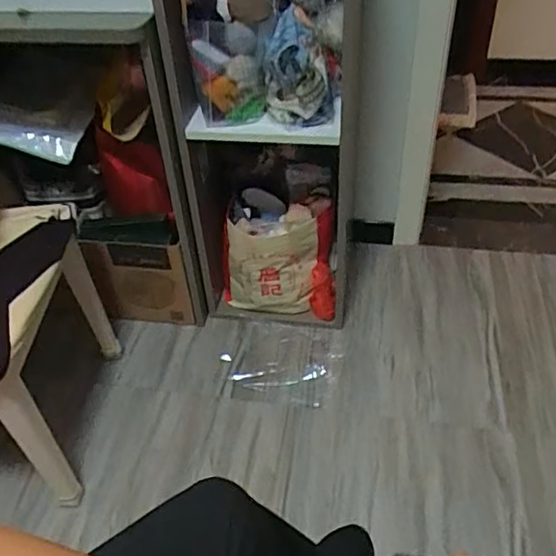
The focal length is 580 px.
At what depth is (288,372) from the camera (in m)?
1.373

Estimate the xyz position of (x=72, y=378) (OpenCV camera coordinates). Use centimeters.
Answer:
(-50.3, 24.7, 142.1)

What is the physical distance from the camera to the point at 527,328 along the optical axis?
59.54 inches

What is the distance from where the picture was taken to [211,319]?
153.5cm

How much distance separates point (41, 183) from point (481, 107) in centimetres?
194.6

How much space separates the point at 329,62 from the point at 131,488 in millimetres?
962

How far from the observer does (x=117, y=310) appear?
152.8 cm

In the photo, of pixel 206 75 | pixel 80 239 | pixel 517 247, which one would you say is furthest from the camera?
pixel 517 247

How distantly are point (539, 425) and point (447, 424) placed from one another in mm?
192

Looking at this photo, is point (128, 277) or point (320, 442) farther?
point (128, 277)

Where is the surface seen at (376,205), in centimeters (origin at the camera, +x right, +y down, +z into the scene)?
(29.0, -21.5, 170.8)

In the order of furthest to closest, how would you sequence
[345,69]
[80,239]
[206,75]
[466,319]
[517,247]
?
[517,247], [466,319], [80,239], [345,69], [206,75]

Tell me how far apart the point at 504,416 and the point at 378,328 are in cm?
35.9

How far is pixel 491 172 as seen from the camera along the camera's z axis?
6.634ft

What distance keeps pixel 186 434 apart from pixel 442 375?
1.984 ft

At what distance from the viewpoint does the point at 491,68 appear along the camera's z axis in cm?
264.5

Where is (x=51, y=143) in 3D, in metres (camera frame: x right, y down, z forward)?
(-0.505, -0.301, 1.294)

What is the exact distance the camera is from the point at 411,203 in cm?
174.3

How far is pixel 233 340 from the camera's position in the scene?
4.743ft

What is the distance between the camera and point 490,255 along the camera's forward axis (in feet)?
5.626

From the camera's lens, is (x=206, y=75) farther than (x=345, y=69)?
No

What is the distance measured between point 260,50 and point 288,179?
45.2cm
